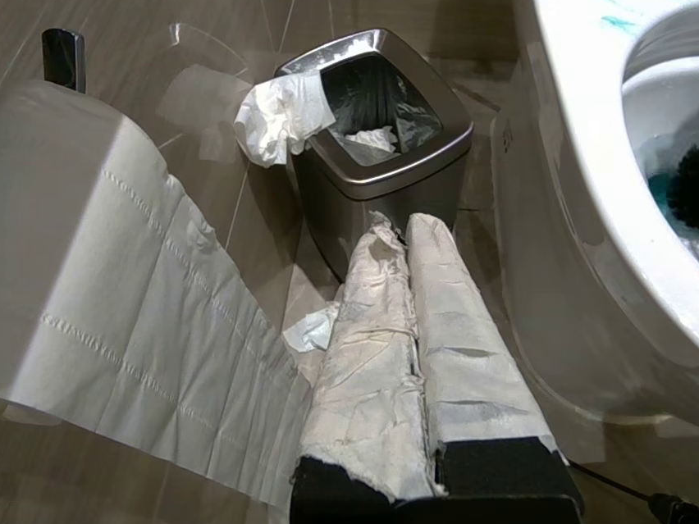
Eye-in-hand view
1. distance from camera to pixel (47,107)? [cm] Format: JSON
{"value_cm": 18.4}
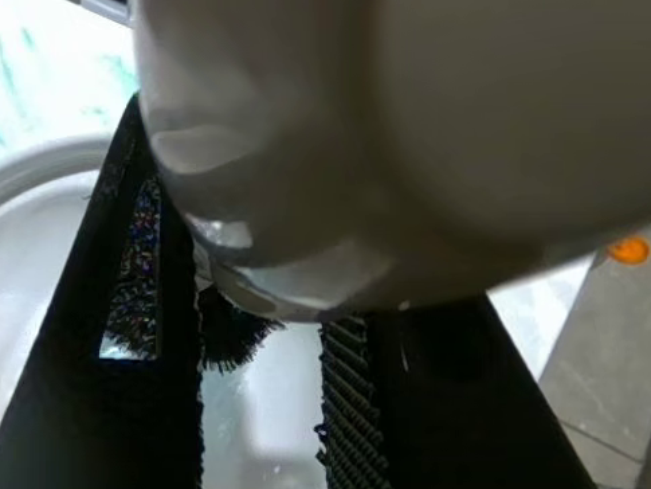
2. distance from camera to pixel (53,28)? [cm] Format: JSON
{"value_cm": 46.6}
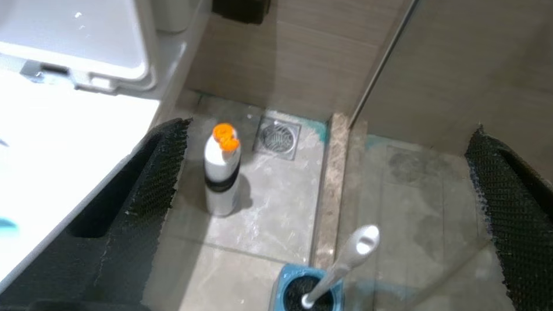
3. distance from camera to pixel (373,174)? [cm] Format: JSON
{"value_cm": 87.2}
